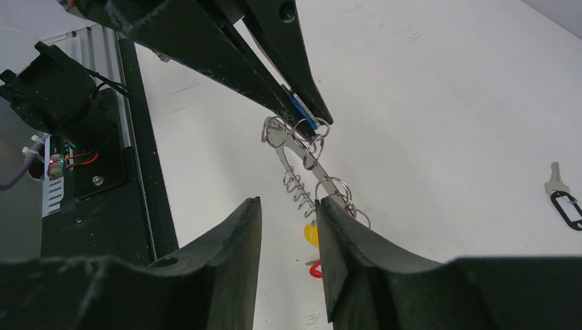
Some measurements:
<question>how far point (320, 116) from point (436, 216)
In centimeters, please. Answer in a sentence.</question>
<answer>Measured in 3D, the distance from point (320, 116) to point (436, 216) is 26.3 cm.</answer>
<question>distance camera point (28, 102)
In centimeters, please. Answer in a sentence.</question>
<answer>Along the camera's viewing axis, point (28, 102) is 33.5 cm out.</answer>
<question>Is point (320, 116) at a shallower depth than point (436, 216)? Reply YES or NO.</question>
<answer>YES.</answer>
